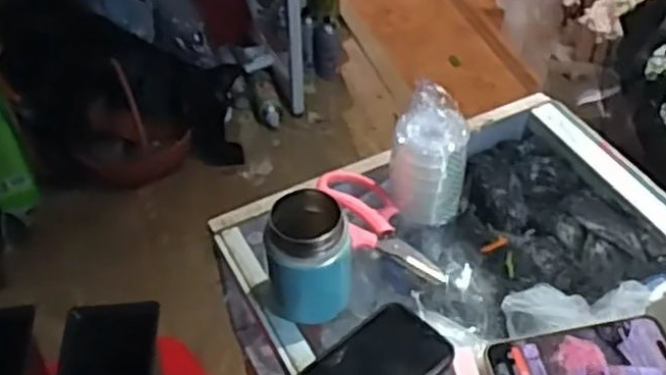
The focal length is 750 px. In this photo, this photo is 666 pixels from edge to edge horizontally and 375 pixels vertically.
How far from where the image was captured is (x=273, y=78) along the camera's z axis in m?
1.95

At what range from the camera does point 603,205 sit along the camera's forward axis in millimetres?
730

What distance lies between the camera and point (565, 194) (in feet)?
2.49

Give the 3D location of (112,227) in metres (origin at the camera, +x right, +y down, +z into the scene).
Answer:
(-0.479, 0.089, 1.616)

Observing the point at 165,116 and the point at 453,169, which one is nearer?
the point at 453,169

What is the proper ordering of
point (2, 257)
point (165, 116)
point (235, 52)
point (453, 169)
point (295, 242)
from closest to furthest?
1. point (295, 242)
2. point (453, 169)
3. point (2, 257)
4. point (165, 116)
5. point (235, 52)

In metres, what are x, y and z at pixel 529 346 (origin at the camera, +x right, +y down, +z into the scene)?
(0.158, 0.129, 0.601)

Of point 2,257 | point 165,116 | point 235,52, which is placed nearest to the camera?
point 2,257

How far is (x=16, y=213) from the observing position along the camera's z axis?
1.55 m

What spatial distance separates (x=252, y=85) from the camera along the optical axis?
75.79 inches

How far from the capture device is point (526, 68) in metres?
2.39

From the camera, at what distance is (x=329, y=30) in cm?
197.5

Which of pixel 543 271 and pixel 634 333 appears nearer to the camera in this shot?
pixel 634 333

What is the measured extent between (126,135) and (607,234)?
53.01 inches

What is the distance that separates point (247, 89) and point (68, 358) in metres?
1.24

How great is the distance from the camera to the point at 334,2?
2.12 m

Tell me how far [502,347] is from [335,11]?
164.9cm

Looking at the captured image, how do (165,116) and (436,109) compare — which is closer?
(436,109)

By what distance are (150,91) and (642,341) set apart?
1.33m

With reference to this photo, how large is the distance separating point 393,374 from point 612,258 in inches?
9.65

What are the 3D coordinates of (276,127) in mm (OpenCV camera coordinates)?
(-145, -148, 1929)

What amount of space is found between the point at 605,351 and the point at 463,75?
5.815 feet

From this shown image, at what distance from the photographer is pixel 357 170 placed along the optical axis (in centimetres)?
74.6
